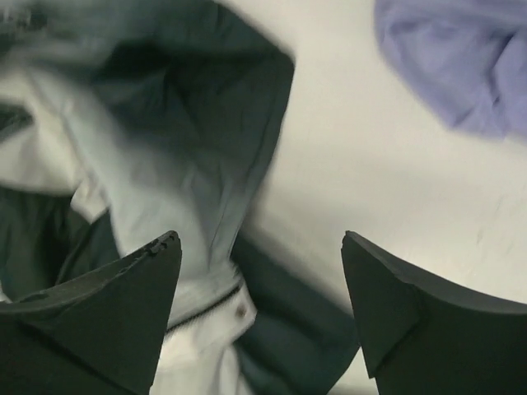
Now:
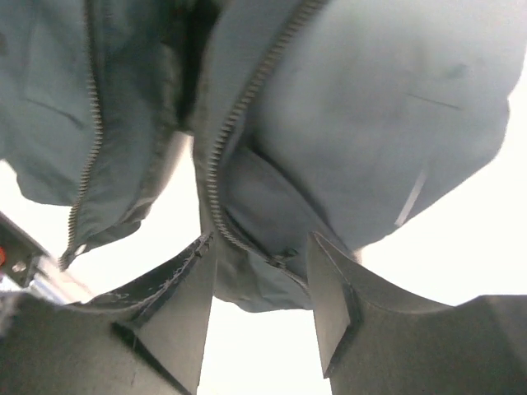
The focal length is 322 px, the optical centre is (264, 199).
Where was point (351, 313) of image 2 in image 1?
on the gripper
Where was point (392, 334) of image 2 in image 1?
on the gripper
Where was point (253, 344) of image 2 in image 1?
out of view
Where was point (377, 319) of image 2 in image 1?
on the gripper
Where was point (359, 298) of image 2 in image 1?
on the gripper
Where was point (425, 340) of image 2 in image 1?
on the gripper
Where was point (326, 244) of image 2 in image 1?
on the gripper
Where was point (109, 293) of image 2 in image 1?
on the gripper
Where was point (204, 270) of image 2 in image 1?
on the gripper
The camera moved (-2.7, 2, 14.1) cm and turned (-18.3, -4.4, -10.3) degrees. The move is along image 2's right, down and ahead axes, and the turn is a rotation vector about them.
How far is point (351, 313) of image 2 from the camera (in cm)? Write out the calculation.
Match in image 1: it moves with the camera, so can't triangulate
Depth ≈ 7.5 cm
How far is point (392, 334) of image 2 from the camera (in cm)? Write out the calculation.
Match in image 1: it moves with the camera, so can't triangulate
Depth ≈ 5.2 cm
